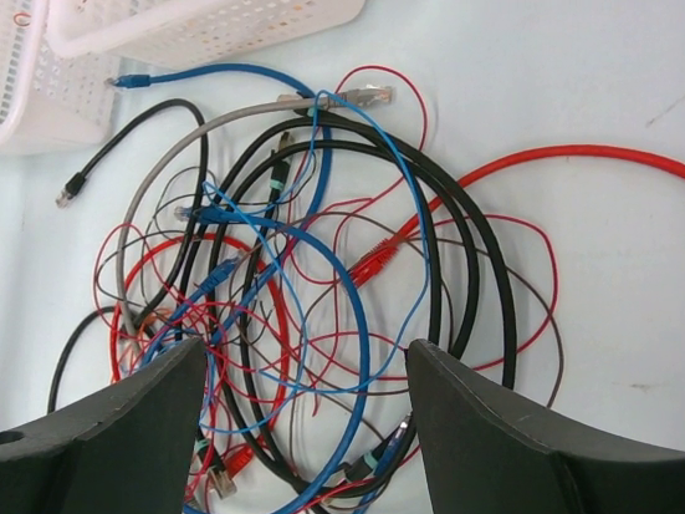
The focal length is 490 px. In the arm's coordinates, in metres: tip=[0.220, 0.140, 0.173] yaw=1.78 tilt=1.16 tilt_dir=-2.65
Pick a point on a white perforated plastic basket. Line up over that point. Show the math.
White perforated plastic basket: pixel (177, 30)
Spot straight below the gripper: (456, 366)
Offset right in the picture ≈ -0.148 m
Offset up in the picture ≈ 0.226 m
Picture right, in the arm's axes = (cos(yaw), sin(yaw)) = (cos(1.78), sin(1.78)) = (-0.208, 0.978)
Picture up, in the arm's axes = (-sin(yaw), cos(yaw)) = (-0.978, -0.208)
Move = offset right × picture right + offset up × picture up = -0.148 × (-0.208, 0.978) + 0.226 × (-0.978, -0.208) = (-0.190, -0.192) m
New position = tip + move = (0.220, 0.140) + (-0.190, -0.192) = (0.030, -0.052) m
Length of the move = √((-0.190)² + (-0.192)²) = 0.270 m
Lined up before moving (within 0.02 m)? 0.270 ≥ 0.02, so no
